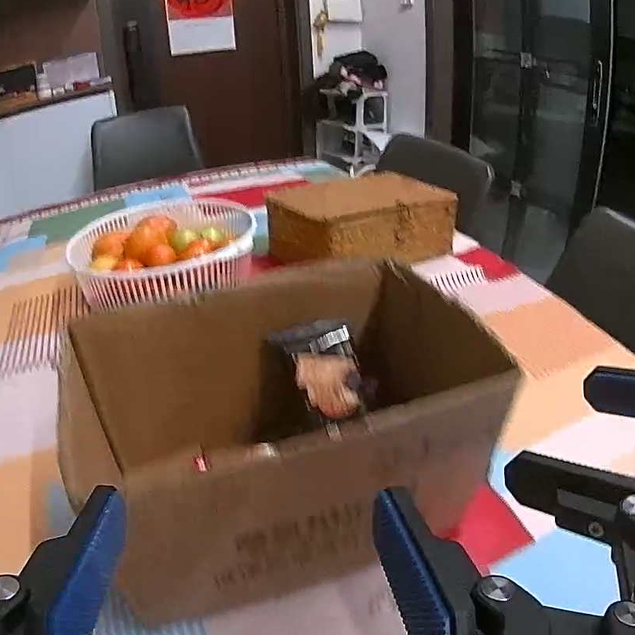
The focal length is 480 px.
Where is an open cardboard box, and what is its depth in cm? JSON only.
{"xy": [295, 527], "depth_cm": 23.4}
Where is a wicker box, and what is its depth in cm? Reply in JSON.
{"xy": [362, 221], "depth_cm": 57.3}
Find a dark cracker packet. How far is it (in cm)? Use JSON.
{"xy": [322, 379], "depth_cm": 33.0}
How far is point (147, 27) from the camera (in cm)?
185.2
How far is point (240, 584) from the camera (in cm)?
25.8
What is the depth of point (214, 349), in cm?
33.1
